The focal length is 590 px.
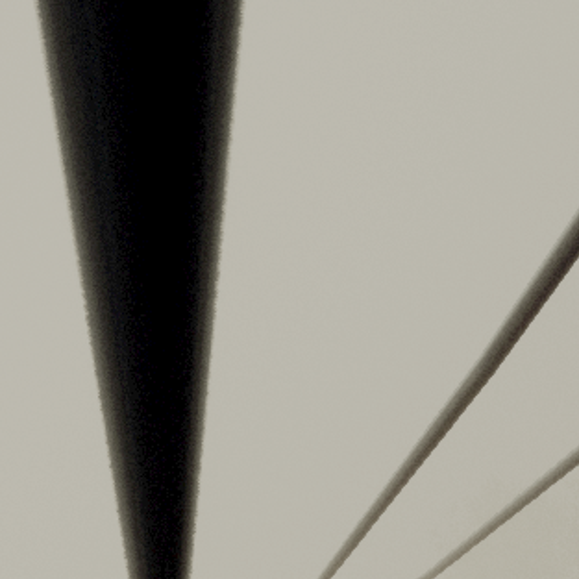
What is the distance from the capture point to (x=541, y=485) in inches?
152

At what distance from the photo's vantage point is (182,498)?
1.74 ft

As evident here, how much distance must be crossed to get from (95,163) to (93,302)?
0.10 meters

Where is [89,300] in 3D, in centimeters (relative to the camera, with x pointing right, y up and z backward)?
(-11, -1, -33)

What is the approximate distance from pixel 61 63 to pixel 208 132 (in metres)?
0.06

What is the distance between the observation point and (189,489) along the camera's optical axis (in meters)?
0.55

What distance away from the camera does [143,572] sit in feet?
2.20

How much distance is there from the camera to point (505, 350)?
192cm

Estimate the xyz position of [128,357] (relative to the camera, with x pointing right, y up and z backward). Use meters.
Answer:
(-0.10, -0.04, -0.35)

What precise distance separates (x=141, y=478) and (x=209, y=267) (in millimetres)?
230

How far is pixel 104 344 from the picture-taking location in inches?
13.9

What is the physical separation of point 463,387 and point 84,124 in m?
2.05

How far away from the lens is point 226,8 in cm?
22

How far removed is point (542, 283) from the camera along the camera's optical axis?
66.7 inches

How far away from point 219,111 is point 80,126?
0.19 feet
